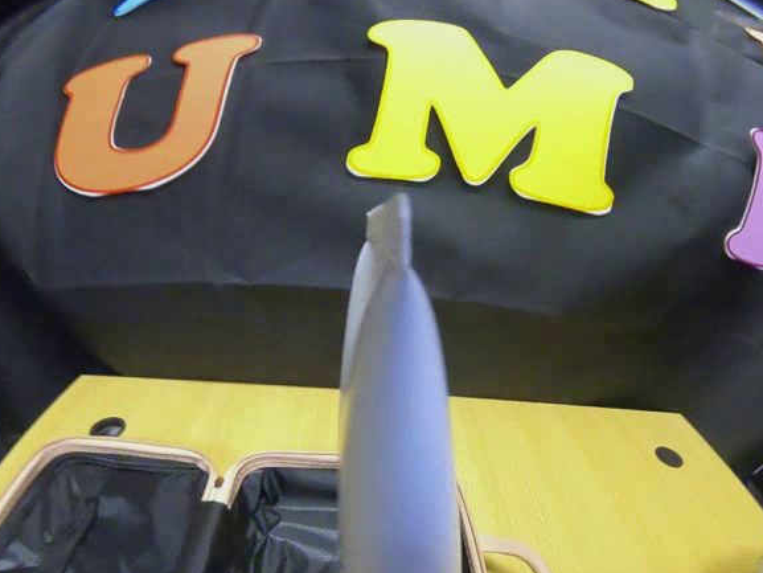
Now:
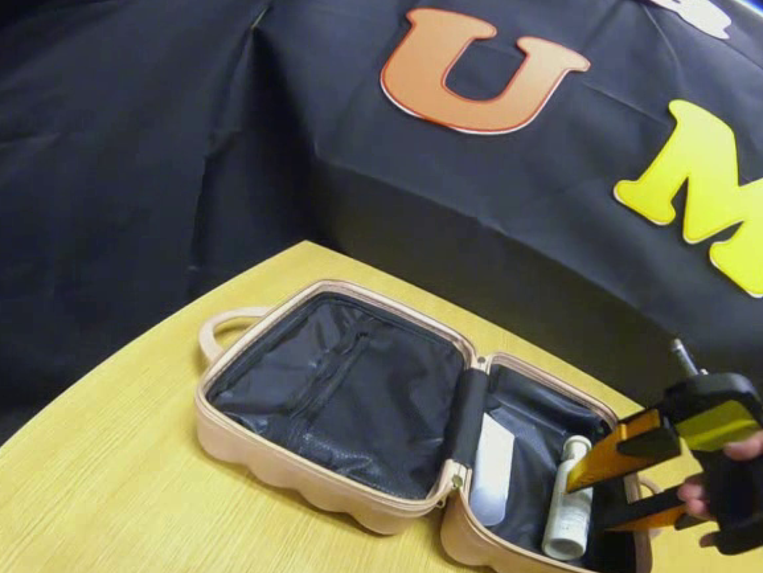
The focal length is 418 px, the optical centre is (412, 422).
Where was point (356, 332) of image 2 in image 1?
[85, 499]
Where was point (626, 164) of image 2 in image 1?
[348, 129]
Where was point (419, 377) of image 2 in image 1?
[150, 533]
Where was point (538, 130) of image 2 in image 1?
[229, 141]
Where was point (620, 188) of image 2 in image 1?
[355, 160]
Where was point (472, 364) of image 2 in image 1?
[207, 494]
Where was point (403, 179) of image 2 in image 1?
[120, 270]
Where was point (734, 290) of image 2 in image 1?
[568, 217]
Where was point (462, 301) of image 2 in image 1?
[257, 376]
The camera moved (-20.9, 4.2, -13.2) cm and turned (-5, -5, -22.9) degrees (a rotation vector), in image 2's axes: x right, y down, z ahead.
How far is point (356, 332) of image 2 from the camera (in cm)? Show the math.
Match in image 1: (85, 499)
Lens distortion: too large to triangulate
Depth by eye ~ 44.0 cm
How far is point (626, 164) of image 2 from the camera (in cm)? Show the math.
Match in image 1: (348, 129)
Lens distortion: too large to triangulate
Depth by eye ~ 45.7 cm
